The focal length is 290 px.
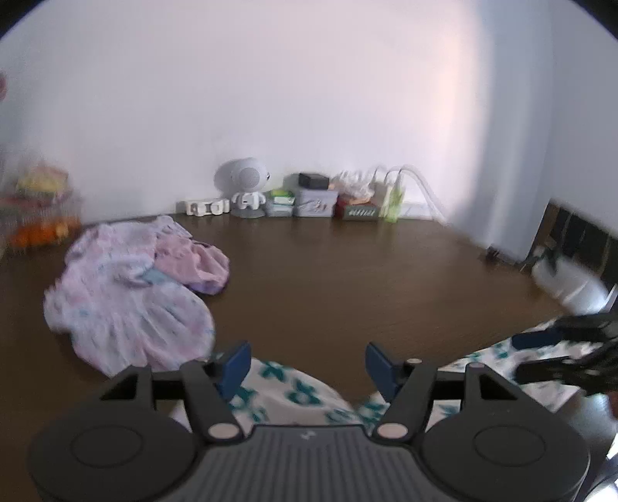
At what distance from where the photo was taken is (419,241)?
2.022ft

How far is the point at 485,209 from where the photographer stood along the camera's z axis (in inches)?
37.66

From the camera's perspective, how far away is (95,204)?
0.556 metres

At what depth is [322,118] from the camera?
2.106ft

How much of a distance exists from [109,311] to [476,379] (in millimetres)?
312

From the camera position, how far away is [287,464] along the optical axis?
0.152 feet

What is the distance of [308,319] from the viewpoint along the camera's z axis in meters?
0.340

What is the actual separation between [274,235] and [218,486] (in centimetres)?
53.5

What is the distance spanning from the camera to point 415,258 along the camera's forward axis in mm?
535

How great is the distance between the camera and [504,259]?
1.888 feet

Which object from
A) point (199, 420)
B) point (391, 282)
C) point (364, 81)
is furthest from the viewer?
point (364, 81)

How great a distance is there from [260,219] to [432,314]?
42.7cm

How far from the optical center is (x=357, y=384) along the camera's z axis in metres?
0.258

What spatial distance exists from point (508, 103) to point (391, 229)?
2.591ft

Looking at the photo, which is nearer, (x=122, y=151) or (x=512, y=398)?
(x=512, y=398)

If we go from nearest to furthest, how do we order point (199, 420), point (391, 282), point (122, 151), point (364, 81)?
point (199, 420), point (391, 282), point (122, 151), point (364, 81)

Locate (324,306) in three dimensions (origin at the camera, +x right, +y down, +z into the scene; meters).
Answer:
(0.020, 0.037, 0.366)

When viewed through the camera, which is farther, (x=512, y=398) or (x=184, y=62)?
(x=184, y=62)

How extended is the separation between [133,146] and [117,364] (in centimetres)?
55.6

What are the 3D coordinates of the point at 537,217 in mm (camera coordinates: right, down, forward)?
(1109, -293, 1035)

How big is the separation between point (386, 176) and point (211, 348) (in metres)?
0.682

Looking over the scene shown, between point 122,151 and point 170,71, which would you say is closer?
point 170,71

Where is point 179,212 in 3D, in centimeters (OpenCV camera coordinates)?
(-31.6, -16.0, 63.6)
